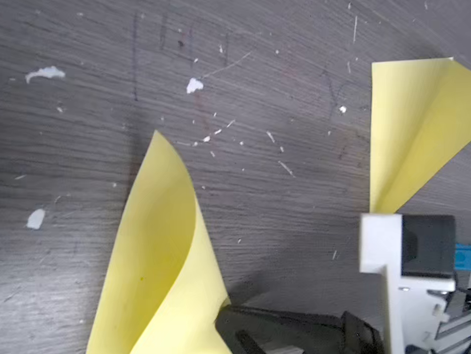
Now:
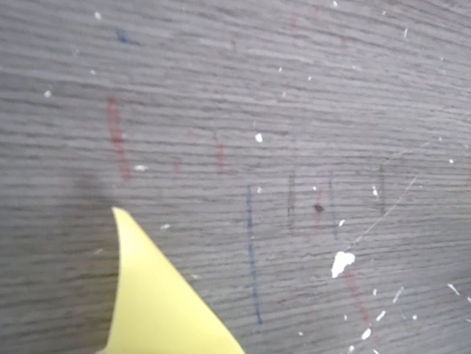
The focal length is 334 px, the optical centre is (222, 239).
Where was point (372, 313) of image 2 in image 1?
[212, 127]
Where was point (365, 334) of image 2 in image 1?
[206, 139]
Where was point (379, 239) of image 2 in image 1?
[221, 81]
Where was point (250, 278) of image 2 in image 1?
[131, 69]
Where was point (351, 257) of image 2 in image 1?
[200, 84]
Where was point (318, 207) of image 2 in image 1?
[181, 43]
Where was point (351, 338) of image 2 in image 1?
[196, 137]
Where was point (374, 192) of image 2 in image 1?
[220, 50]
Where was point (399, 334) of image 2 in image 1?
[229, 149]
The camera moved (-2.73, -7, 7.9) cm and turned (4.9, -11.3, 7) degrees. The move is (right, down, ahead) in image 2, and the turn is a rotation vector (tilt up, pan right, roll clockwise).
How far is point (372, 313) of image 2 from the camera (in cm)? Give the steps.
Match in image 1: (212, 127)
Lens distortion: small, but non-square pixels can throw off triangulation
Depth by eye ≈ 11.9 cm
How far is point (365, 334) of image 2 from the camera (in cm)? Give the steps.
Match in image 1: (206, 139)
Lens distortion: small, but non-square pixels can throw off triangulation
Depth by eye ≈ 11.9 cm
